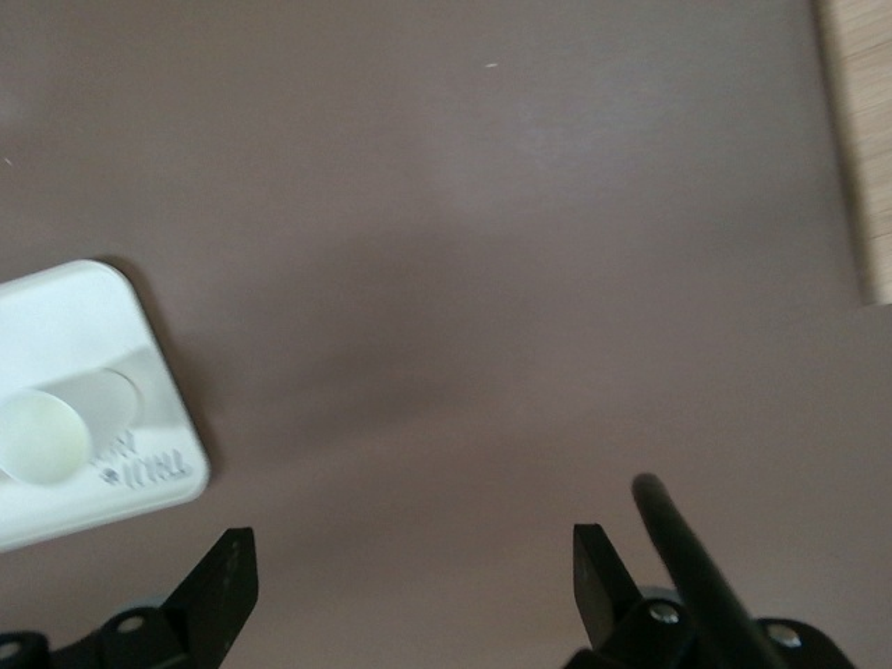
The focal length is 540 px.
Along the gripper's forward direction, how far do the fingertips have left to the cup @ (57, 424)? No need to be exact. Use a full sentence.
Measured along the approach axis, the fingertips are short of the cup @ (57, 424) by 8 inches.
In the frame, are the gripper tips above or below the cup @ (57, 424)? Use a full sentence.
The gripper tips appear below the cup @ (57, 424) in the frame.
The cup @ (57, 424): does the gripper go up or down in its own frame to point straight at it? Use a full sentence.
In the end effector's frame, the vertical direction toward the cup @ (57, 424) is down.
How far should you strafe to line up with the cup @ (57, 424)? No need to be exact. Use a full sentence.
To be in line with the cup @ (57, 424), the fingertips should slide 10 inches left.
